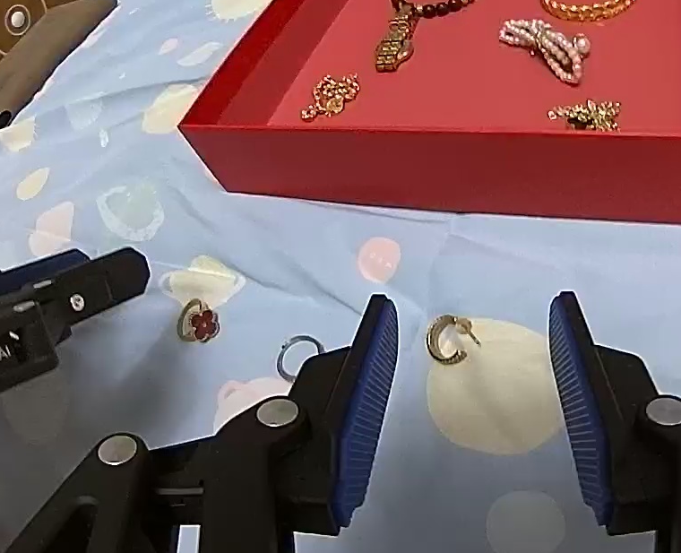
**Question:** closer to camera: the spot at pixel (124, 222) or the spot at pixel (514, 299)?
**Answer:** the spot at pixel (514, 299)

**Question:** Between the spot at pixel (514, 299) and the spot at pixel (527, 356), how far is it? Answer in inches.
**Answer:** approximately 0.9 inches

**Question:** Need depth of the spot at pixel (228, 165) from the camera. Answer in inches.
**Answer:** approximately 10.2 inches

